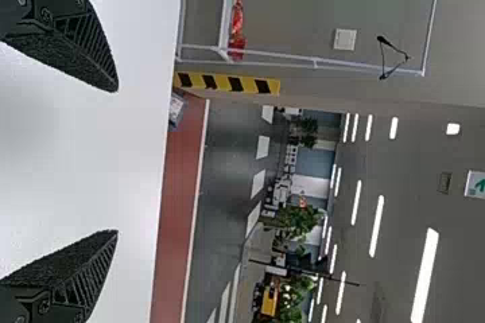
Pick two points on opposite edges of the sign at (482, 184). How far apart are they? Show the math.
Actual size ≈ 22.7 cm
Endpoints: (480, 198), (484, 172)
Apparent size = √((484 − 480)² + (198 − 172)²) = 26 px
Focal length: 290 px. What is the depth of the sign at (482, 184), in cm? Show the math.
Depth = focal length × actual size / apparent size = 290 × 22.7 / 26 = 253.2 cm
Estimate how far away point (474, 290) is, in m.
2.591
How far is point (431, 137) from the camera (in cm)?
395.2
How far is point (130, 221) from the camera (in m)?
0.383
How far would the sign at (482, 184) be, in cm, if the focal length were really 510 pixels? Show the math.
Depth = focal length × actual size / apparent size = 510 × 22.7 / 26 = 445.3 cm
